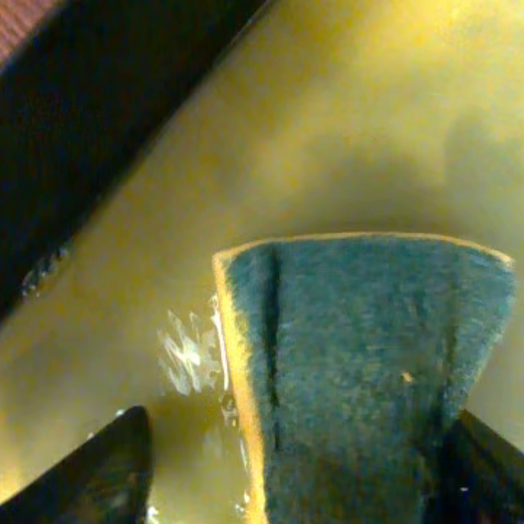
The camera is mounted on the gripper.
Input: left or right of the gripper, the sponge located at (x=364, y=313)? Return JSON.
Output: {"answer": "right"}
